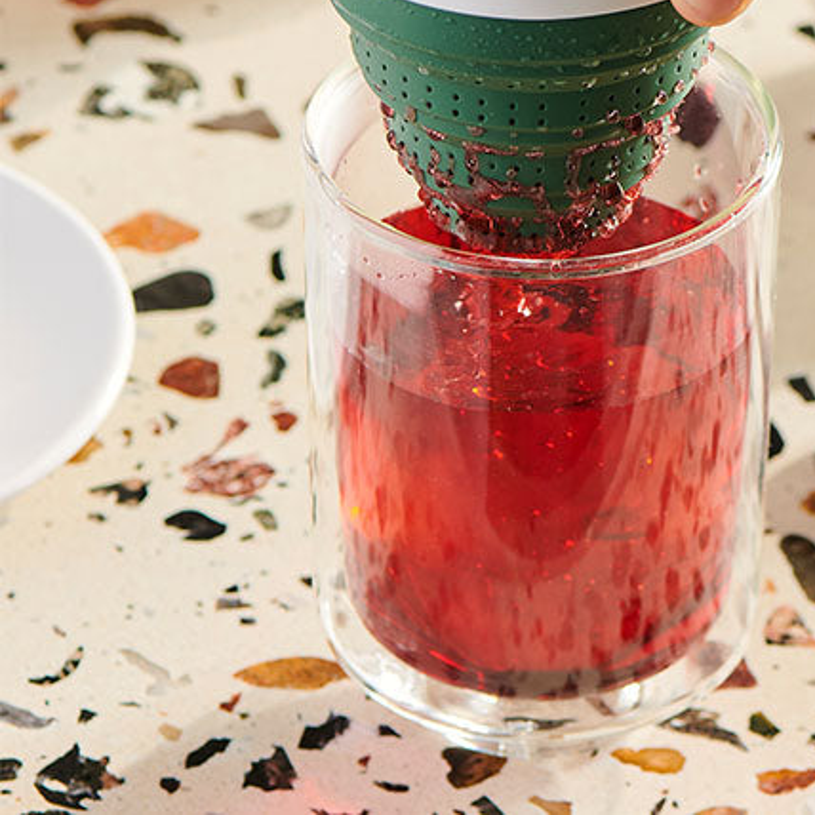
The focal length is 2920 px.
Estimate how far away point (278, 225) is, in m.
0.719
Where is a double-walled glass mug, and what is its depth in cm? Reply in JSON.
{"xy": [539, 435], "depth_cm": 54.5}
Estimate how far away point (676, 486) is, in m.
0.569
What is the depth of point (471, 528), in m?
0.559
